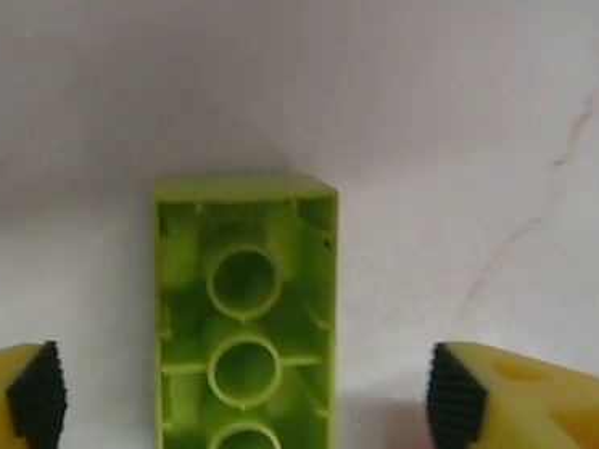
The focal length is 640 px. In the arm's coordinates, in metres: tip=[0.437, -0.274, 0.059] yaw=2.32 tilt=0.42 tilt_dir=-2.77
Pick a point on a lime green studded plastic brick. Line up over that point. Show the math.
Lime green studded plastic brick: pixel (243, 348)
Where the gripper would land: (228, 336)
Gap right in the picture ~ 0.003 m
Gap up in the picture ~ -0.004 m
Picture right, in the arm's axes = (cos(yaw), sin(yaw)) = (cos(2.32), sin(2.32)) = (-0.681, 0.732)
Picture up, in the arm's axes = (-sin(yaw), cos(yaw)) = (-0.732, -0.681)
Move = gap right * picture right + gap up * picture up = 0.003 * (-0.681, 0.732) + (-0.004) * (-0.732, -0.681) = (0.001, 0.005) m
Goal = tip + move = (0.437, -0.274) + (0.001, 0.005) = (0.438, -0.269) m
Distance to move = sqrt(0.001**2 + 0.005**2) = 0.005 m
Lined up before moving (within 0.02 m)? 0.005 < 0.02, so yes
